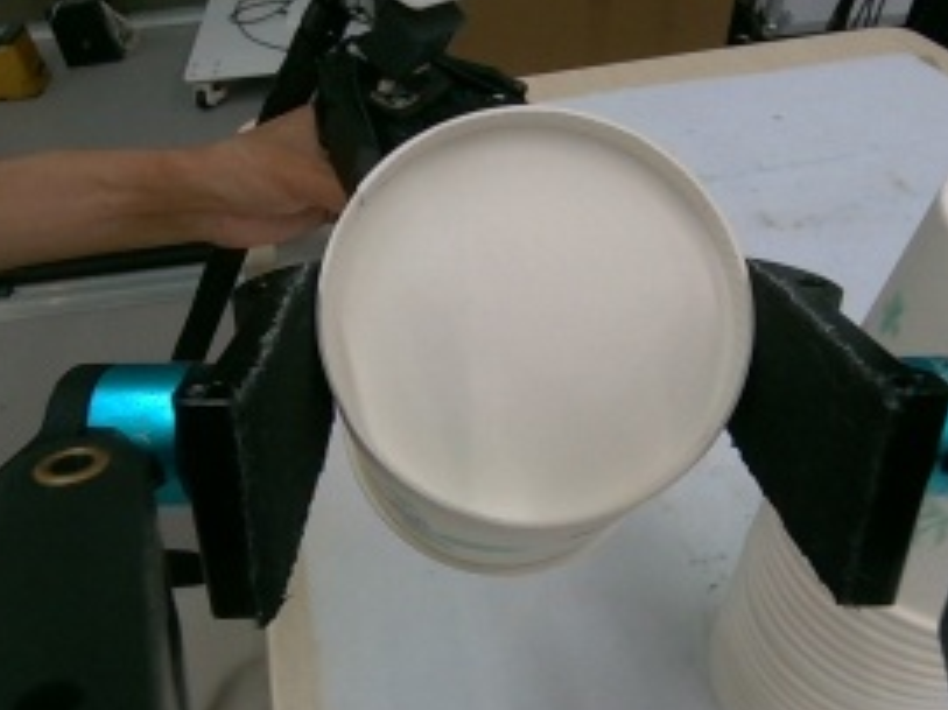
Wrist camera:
(1) Quick one: depth of the smooth paper cup at (536, 295)? Reply in plain English.
Solution: From where the picture was taken, the smooth paper cup at (536, 295) is about 98 mm away.
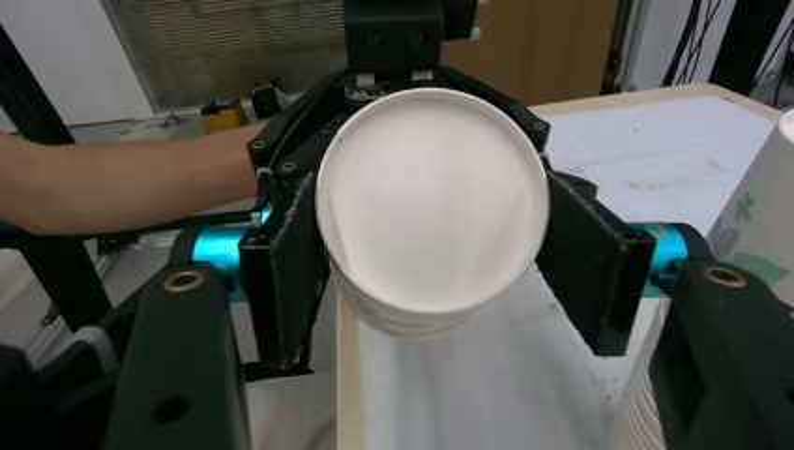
(2) Quick one: depth of the smooth paper cup at (433, 190)? Reply in plain English.
Solution: From where the picture was taken, the smooth paper cup at (433, 190) is about 98 mm away.
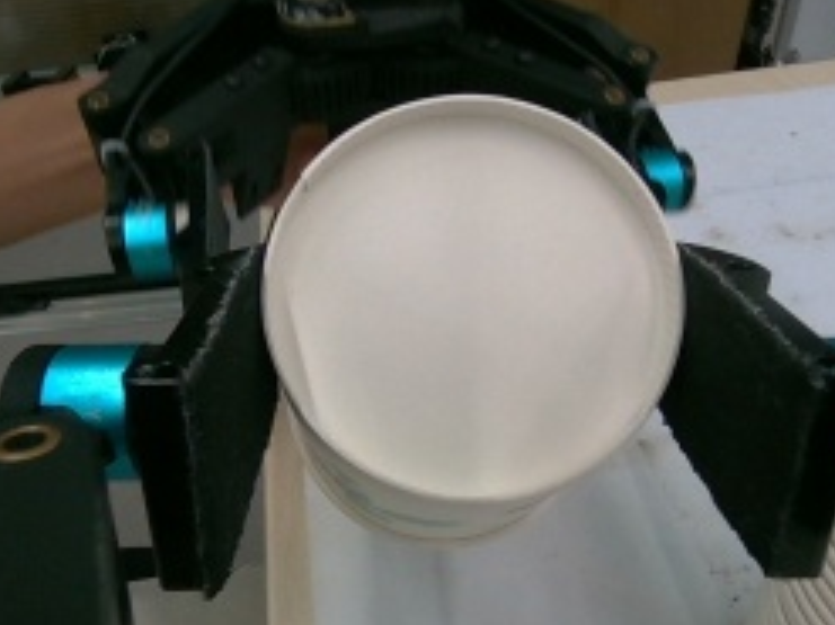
(3) Quick one: depth of the smooth paper cup at (474, 278)? Reply in plain English.
Solution: From where the picture was taken, the smooth paper cup at (474, 278) is about 98 mm away.
